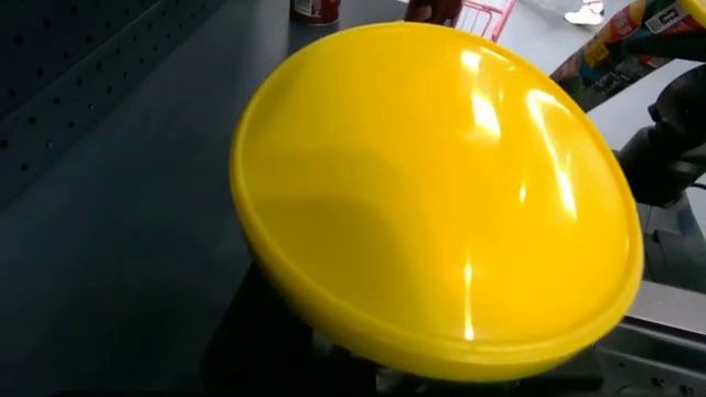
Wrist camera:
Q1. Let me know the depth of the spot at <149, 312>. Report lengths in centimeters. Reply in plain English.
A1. 23.6 centimetres or so.

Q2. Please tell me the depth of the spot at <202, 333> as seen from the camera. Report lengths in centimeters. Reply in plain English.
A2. 23.3 centimetres.

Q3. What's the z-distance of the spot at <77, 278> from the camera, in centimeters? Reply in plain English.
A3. Around 24.2 centimetres.

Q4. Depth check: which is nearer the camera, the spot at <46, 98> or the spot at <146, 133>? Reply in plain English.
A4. Looks like the spot at <46, 98>.

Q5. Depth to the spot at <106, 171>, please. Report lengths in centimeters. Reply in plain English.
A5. Depth: 29.5 centimetres.

